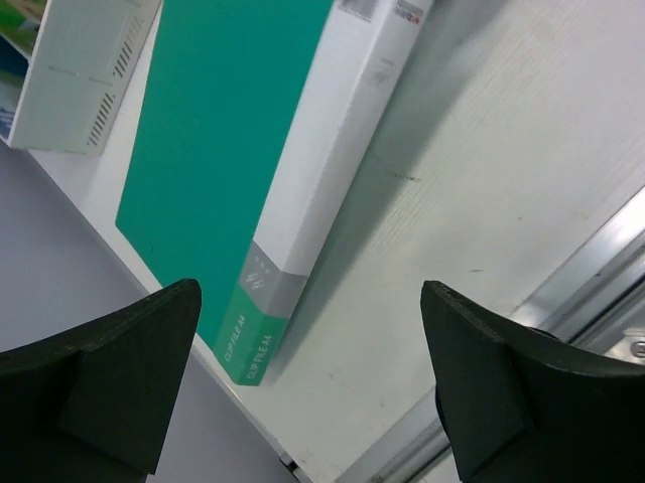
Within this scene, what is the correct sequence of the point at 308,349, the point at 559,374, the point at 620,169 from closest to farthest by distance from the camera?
1. the point at 559,374
2. the point at 620,169
3. the point at 308,349

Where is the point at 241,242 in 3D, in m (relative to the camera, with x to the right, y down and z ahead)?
(-0.071, -0.004, 0.336)

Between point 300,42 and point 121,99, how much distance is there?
219 millimetres

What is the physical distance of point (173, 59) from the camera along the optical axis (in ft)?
1.160

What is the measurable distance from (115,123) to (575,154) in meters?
0.411

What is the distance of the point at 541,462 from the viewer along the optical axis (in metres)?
0.072

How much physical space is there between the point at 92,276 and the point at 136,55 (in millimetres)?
243

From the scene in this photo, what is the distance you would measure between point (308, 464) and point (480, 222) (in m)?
0.253

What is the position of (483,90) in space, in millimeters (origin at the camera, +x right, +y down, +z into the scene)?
(103, -102, 255)

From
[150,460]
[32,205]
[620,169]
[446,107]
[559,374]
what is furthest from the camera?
[32,205]

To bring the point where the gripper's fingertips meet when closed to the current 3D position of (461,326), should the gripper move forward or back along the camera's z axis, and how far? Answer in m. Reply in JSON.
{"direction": "back", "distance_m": 0.041}

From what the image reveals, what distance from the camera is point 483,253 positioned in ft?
0.875

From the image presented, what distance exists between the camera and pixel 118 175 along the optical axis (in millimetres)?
410

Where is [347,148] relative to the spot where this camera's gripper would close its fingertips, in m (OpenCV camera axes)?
(0.020, -0.079, 0.101)

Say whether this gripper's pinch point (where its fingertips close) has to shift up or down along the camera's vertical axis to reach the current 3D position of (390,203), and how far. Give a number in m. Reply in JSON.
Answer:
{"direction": "up", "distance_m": 0.048}

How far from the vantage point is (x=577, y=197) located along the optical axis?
0.240 meters

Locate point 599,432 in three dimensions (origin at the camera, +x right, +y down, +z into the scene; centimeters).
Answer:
(4.0, 2.7, 5.6)

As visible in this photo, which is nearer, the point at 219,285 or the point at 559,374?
the point at 559,374

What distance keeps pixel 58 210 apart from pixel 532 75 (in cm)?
52.3

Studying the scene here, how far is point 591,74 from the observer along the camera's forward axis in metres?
0.230

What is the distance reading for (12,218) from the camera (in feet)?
1.441

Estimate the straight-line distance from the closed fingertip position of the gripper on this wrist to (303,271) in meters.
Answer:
0.145

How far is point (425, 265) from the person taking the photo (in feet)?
0.931

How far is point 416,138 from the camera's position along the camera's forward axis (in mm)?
276

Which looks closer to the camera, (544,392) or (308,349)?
(544,392)

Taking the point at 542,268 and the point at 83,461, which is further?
the point at 542,268

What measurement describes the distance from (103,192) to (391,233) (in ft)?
1.062
